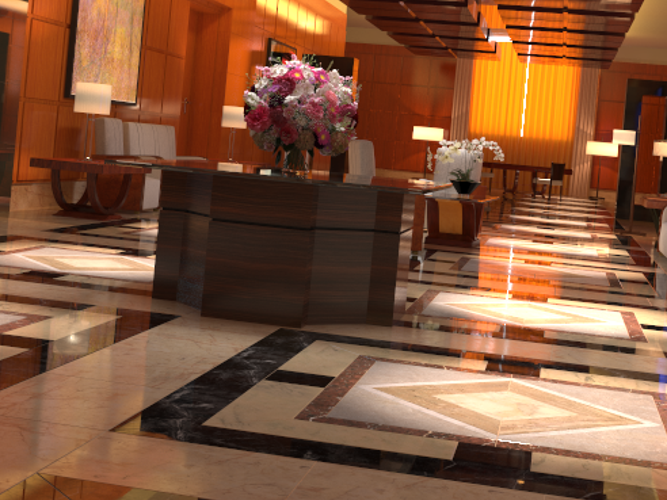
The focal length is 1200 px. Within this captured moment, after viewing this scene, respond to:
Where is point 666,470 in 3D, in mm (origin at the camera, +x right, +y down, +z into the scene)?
(1045, 689, 3868)

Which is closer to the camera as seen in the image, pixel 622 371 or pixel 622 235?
pixel 622 371

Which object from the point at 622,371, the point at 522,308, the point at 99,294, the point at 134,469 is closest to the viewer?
the point at 134,469

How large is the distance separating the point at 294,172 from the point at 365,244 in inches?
24.3

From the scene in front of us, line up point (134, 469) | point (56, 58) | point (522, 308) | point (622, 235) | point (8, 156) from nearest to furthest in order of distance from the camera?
point (134, 469)
point (522, 308)
point (8, 156)
point (56, 58)
point (622, 235)

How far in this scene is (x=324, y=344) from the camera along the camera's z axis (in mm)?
5588

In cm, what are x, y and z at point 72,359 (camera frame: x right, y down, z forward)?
(-102, 42, 473)

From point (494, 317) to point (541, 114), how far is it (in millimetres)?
26432

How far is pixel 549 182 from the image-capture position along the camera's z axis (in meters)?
27.3

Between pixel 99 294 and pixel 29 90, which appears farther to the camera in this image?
pixel 29 90

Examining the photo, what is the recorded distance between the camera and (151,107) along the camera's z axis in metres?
14.9

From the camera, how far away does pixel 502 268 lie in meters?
10.0

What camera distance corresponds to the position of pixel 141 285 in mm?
7034

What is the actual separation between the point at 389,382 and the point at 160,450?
4.90 ft

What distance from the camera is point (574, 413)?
459 cm

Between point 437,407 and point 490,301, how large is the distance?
337 cm

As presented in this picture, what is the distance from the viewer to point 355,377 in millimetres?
4899

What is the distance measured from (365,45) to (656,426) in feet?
97.7

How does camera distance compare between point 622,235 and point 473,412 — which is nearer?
point 473,412

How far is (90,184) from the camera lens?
1098 cm

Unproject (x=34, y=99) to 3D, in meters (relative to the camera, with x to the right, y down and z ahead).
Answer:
(-2.93, -1.47, 11.64)

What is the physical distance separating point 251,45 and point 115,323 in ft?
44.2

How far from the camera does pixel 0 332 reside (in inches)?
203
